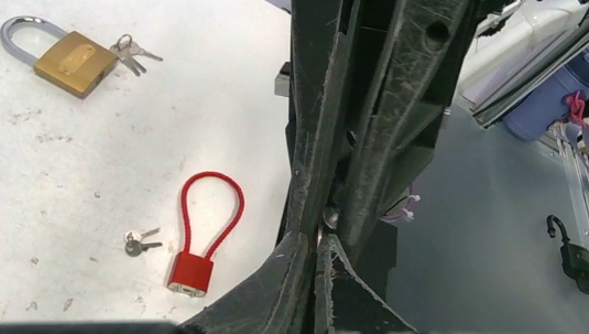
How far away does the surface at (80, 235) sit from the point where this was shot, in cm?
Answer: Around 42.1 cm.
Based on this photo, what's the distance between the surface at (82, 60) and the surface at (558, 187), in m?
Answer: It's about 0.777 m.
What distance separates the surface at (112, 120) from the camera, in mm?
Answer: 497 mm, roughly.
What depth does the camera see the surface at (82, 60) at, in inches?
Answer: 19.7 in or so.
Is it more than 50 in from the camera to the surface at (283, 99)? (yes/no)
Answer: no
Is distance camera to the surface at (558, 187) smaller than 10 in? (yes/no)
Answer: no
